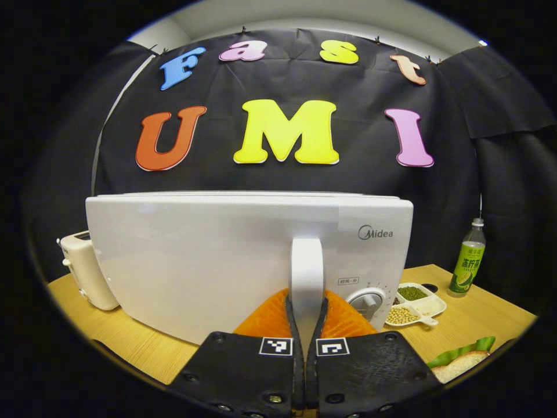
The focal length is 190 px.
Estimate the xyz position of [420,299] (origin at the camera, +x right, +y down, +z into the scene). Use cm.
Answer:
(28.7, 21.9, 25.9)

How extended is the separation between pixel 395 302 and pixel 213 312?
1.135 ft

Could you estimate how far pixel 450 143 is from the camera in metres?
0.50

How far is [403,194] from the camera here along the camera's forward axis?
0.54 metres

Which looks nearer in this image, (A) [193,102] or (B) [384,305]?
(B) [384,305]

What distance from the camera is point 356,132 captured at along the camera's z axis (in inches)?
22.00

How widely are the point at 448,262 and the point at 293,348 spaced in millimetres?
891

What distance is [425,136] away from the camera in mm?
517

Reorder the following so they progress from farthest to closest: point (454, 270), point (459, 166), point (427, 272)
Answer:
point (459, 166), point (427, 272), point (454, 270)

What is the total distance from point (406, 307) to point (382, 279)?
241 millimetres

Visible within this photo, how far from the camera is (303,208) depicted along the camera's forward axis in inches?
5.22

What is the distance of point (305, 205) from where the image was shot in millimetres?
132

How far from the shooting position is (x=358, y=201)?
13.3 cm

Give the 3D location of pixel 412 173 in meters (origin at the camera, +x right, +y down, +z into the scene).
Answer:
(0.476, -0.153, 0.532)

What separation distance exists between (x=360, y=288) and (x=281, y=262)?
0.08 m

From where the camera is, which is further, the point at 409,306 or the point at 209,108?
the point at 209,108

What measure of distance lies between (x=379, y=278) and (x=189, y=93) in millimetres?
921

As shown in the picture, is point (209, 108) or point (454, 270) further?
point (209, 108)

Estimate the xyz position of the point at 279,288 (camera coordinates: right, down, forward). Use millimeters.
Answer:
(-1, 74, 139)

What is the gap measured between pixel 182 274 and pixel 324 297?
12.2 centimetres

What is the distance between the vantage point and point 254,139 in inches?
23.30

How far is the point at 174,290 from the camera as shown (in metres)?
0.14

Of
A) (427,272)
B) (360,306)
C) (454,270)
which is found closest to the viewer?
(360,306)
